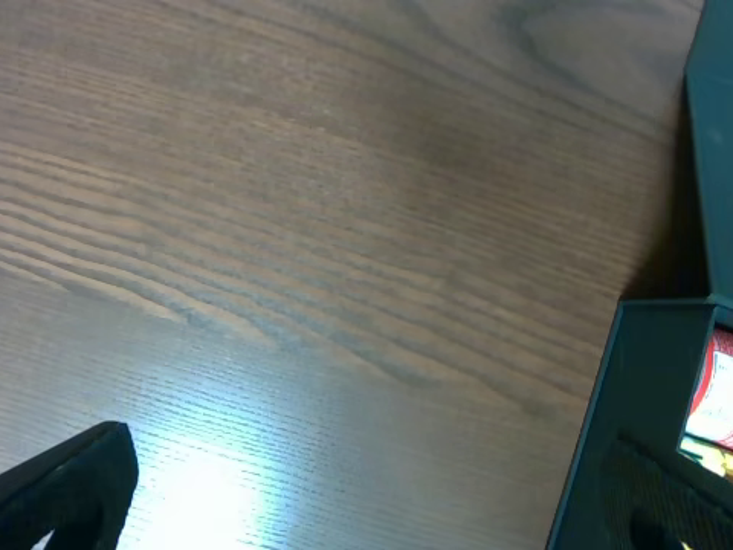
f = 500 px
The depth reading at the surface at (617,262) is 326 mm.
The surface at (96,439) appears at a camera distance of 83 mm.
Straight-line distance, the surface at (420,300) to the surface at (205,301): 136 mm.
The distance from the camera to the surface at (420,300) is 318 mm.
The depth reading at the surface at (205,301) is 312 mm.
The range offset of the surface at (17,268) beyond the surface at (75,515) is 229 mm.
